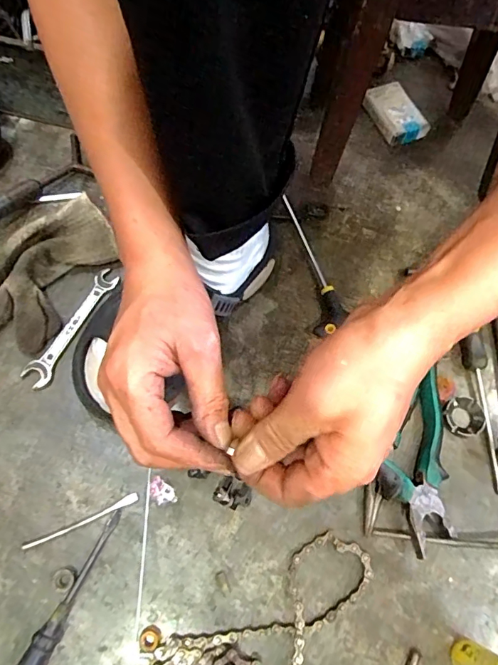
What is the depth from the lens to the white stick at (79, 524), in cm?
42.0
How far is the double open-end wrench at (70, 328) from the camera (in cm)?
49.3
